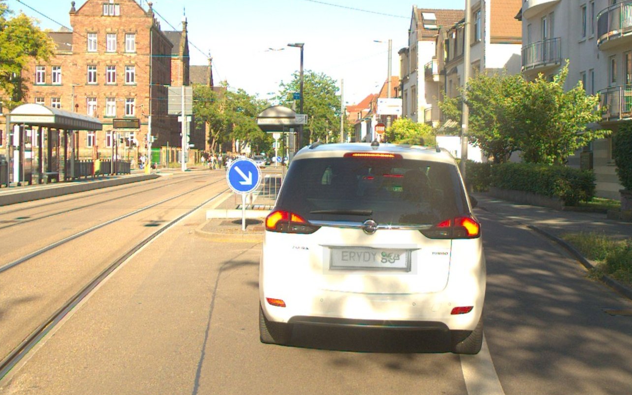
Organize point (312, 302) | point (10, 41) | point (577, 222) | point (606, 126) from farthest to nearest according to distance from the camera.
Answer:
point (10, 41) > point (606, 126) > point (577, 222) > point (312, 302)

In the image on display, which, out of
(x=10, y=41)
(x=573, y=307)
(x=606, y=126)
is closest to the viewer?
(x=573, y=307)

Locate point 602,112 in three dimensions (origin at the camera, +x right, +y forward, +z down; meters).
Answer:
(10.28, 28.05, -2.90)

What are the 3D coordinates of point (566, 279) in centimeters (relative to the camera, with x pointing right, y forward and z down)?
(339, 1070, 105)

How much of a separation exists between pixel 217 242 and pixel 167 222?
14.9ft

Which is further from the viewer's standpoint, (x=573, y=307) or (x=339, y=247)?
(x=573, y=307)

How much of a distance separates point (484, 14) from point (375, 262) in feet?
151

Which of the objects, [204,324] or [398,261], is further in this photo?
[204,324]

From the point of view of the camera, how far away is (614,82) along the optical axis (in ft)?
97.0

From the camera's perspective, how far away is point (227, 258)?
39.6 ft

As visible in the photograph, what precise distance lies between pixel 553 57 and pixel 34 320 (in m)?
32.0

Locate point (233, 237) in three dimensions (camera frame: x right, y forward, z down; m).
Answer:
(-1.50, 14.59, 0.69)

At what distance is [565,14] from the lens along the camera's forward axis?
1354 inches

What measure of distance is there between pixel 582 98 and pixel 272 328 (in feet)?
102

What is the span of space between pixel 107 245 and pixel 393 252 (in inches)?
353

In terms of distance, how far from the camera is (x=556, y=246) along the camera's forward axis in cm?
1470

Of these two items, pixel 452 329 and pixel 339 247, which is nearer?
pixel 339 247

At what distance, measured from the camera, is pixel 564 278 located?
10.8 m

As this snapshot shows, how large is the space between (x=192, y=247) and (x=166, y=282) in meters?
3.58

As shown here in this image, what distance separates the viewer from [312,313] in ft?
19.1

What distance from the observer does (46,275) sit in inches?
408

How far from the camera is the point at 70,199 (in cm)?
2814

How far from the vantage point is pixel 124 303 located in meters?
8.37
